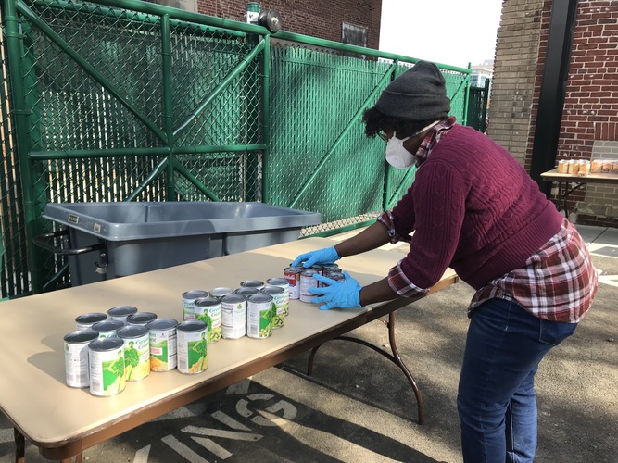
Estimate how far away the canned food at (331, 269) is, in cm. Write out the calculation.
Opposite edges: (322, 274), (340, 268)
True size: about 9.5 cm
Size in the image = sqrt((340 - 322)^2 + (274 - 268)^2) = 19 px
Focal length: about 510 px
Depth = focal length * true size / size in the image = 510 * 9.5 / 19 = 255.0 cm
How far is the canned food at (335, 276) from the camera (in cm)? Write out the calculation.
Opposite edges: (324, 275), (344, 275)
True size: about 9.9 cm
Size in the image = 344 - 324 = 20 px
Depth = focal length * true size / size in the image = 510 * 9.9 / 20 = 252.4 cm
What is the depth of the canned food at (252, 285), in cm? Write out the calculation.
Opposite edges: (240, 282), (264, 286)
True size: about 11.0 cm
Size in the image = sqrt((264 - 240)^2 + (286 - 282)^2) = 24 px
Depth = focal length * true size / size in the image = 510 * 11.0 / 24 = 233.8 cm
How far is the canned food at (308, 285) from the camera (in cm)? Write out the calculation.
Opposite edges: (309, 268), (309, 303)
True size: about 16.4 cm
Size in the image = 303 - 268 = 35 px
Depth = focal length * true size / size in the image = 510 * 16.4 / 35 = 239.0 cm
